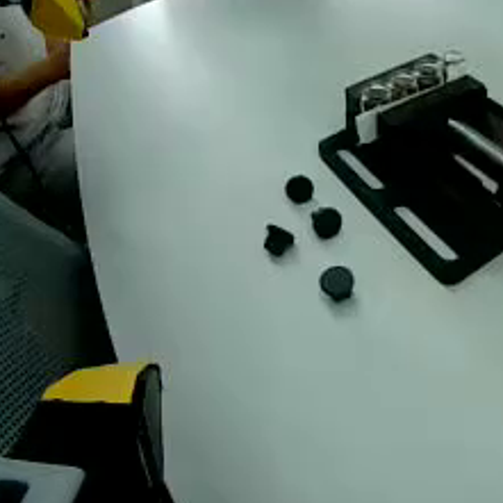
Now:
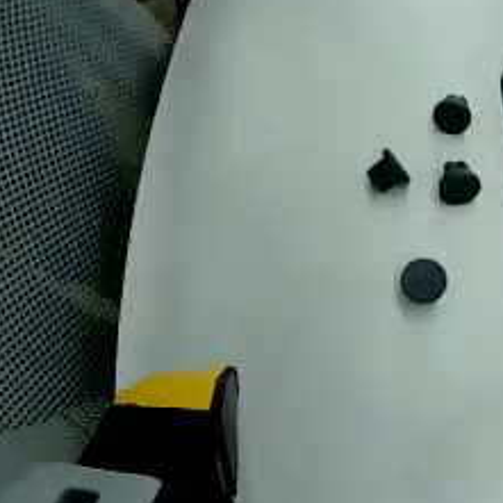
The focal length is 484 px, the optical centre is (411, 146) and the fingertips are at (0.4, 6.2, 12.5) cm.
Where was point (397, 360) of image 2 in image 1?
[350, 339]
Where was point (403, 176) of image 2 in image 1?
[288, 236]
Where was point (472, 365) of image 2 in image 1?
[398, 316]
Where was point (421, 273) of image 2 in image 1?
[333, 276]
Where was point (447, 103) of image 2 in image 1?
[291, 183]
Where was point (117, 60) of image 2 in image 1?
[52, 266]
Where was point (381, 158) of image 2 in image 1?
[268, 232]
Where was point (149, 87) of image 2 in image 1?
[82, 282]
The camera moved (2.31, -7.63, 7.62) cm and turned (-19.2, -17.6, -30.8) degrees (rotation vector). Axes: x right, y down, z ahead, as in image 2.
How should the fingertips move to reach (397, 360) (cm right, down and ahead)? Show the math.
In image 1: (350, 339)
Lens distortion: large, but it has little effect on this depth
Without the rotation = (350, 339) rotated by (19.2, 17.6, 30.8) degrees = (451, 157)
Parallax in y = 157 - 360 = -203 px
Pixels from centre = 157 - 146 = 11 px
Depth = (focal length * move down - pixels from centre * move ahead) / parallax = (484 * (-7.63) - 11 * 7.62) / (-203) = (-3692.92 - 83.82) / (-203) = -3776.74 / (-203) = 18.6 cm
Right of the camera ≈ -0.6 cm
Down from the camera ≈ 8.9 cm
Offset = (right, down, depth) - fingertips = (-0.6, 8.9, 18.6) - (0.4, 6.2, 12.5) = (-1.0, 2.7, 6.1) cm
Is that point where the fingertips would close? no
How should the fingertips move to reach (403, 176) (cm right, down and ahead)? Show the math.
In image 1: (288, 236)
Lens distortion: small
Without the rotation = (288, 236) rotated by (19.2, 17.6, 30.8) degrees = (448, 43)
Parallax in y = 43 - 176 = -133 px
Pixels from centre = 43 - 146 = -103 px
Depth = (focal length * move down - pixels from centre * move ahead) / parallax = (484 * (-7.63) - (-103) * 7.62) / (-133) = (-3692.92 - (-784.86)) / (-133) = -2908.06 / (-133) = 21.9 cm
Right of the camera = (x - centre x) * depth / focal length = (403 - 411) * 21.9 / 484 = -0.4 cm
Down from the camera = (y - centre y) * depth / focal length = (176 - 146) * 21.9 / 484 = 1.4 cm
Offset = (right, down, depth) - fingertips = (-0.4, 1.4, 21.9) - (0.4, 6.2, 12.5) = (-0.8, -4.8, 9.4) cm
Is that point where the fingertips would close? no
